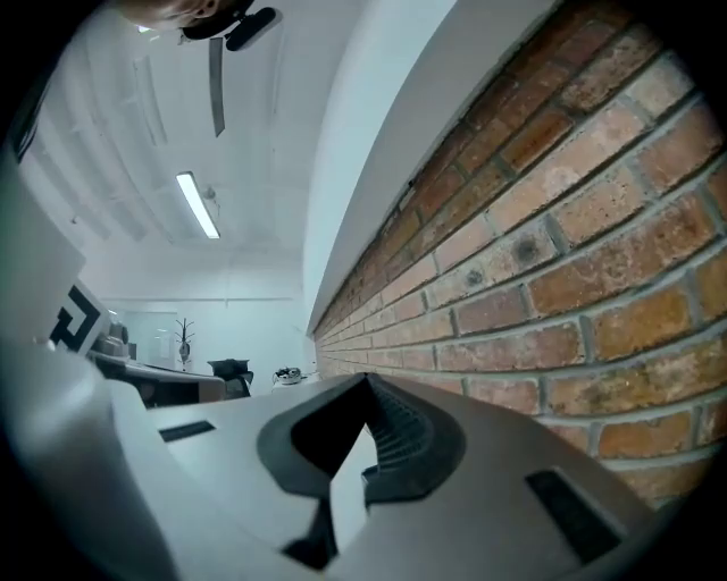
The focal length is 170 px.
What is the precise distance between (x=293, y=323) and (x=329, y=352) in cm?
185.7

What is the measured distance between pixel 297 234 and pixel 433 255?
10.012 ft

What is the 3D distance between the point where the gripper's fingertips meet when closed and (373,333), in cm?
49.1

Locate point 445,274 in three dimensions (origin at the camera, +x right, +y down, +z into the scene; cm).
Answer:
(14.3, -3.0, 29.1)

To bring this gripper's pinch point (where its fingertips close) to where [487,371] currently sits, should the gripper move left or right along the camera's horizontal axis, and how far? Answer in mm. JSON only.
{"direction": "right", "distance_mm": 184}

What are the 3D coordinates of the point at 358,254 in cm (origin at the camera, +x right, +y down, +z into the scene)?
(-2.7, -12.7, 59.4)

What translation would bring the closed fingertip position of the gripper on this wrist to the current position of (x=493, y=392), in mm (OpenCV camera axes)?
(190, 93, 85)

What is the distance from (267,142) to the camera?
137.3cm

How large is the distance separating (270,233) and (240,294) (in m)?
1.268

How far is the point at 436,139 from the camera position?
0.234 metres

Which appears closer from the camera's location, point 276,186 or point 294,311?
point 276,186

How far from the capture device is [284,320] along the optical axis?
9.608 feet

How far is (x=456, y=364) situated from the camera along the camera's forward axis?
262mm

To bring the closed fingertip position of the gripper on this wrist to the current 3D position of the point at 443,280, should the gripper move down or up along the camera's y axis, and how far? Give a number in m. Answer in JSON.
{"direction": "up", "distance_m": 0.071}

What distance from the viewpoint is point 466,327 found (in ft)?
0.815

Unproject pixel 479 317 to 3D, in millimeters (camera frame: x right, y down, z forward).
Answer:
(169, 39, 227)

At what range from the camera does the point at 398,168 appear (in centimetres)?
28.4

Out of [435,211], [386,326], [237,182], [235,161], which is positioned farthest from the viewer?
[237,182]

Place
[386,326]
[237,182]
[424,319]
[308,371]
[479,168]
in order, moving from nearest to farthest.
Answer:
1. [479,168]
2. [424,319]
3. [386,326]
4. [237,182]
5. [308,371]

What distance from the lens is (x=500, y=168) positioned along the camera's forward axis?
0.174m

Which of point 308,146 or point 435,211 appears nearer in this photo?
point 435,211

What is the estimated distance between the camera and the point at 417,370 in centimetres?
35.9

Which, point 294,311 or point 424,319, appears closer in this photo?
point 424,319

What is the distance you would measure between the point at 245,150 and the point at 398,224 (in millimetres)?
2234

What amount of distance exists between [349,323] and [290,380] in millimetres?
1558

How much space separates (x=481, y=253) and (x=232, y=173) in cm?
267.9

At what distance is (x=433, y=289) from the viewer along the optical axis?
0.322 metres
